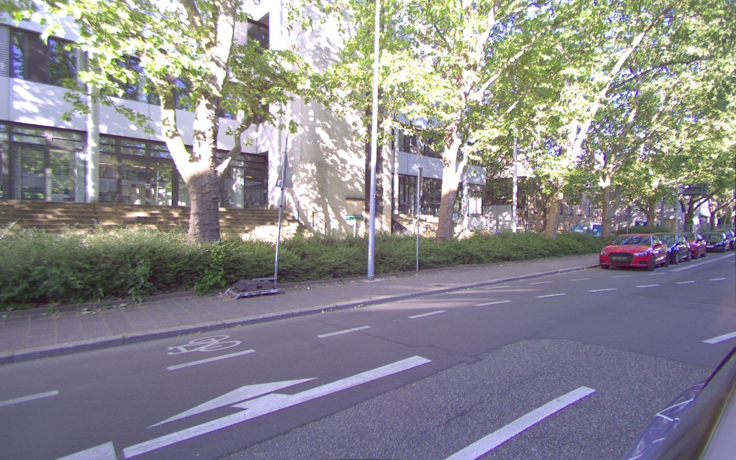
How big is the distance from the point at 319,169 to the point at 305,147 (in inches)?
49.1

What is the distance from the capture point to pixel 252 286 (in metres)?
7.90

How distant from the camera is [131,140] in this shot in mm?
21953

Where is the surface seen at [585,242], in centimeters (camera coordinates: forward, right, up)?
(2184, 1279, -92)

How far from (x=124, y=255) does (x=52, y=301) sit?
49.1 inches

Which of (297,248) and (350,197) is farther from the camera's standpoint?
(350,197)

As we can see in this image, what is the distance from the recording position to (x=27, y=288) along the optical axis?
6.23m

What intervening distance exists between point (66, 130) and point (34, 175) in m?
34.9

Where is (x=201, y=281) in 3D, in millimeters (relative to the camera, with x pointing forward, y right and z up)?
(7884, -3351, -1111)

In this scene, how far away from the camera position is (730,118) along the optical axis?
26115 millimetres

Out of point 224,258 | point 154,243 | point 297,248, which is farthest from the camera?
point 297,248

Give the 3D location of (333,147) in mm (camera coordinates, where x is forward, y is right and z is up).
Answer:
(19716, -1542, 3918)

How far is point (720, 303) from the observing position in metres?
7.68

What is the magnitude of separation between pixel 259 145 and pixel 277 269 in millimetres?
14455

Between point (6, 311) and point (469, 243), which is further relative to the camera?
point (469, 243)

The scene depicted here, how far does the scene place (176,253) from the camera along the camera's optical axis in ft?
25.3

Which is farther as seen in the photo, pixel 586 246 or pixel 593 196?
pixel 593 196

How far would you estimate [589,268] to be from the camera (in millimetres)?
15183

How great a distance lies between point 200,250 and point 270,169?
13.1 m

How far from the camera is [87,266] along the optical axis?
6.63 meters

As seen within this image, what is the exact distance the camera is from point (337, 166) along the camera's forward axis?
783 inches

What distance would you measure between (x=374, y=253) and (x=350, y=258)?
71 centimetres

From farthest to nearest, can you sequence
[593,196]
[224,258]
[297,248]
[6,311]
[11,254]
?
[593,196]
[297,248]
[224,258]
[11,254]
[6,311]
